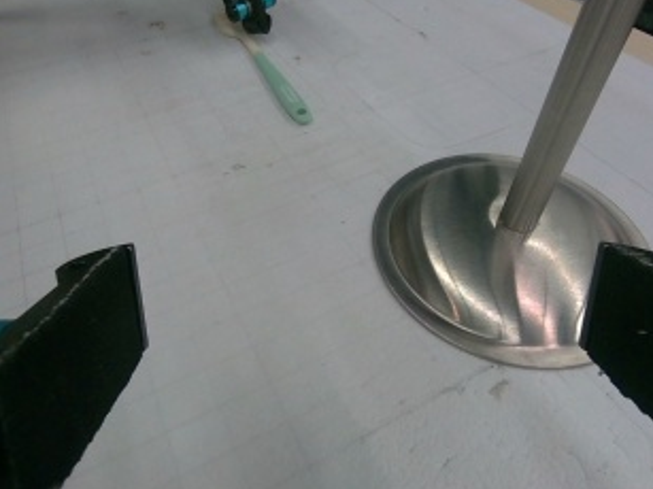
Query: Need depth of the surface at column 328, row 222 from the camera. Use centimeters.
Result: About 26.8 cm
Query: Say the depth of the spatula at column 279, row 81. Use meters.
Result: About 0.359 m
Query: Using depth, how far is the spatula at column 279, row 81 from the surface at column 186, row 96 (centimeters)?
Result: About 7.4 cm
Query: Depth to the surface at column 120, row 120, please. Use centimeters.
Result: About 33.7 cm
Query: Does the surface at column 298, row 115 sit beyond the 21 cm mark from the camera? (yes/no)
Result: Yes
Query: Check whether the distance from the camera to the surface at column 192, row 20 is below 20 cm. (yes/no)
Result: No
